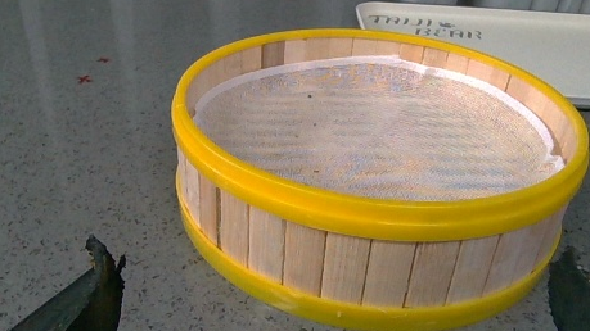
Question: Quick check: width of the yellow-rimmed wooden steamer basket?
Answer: 174 mm.

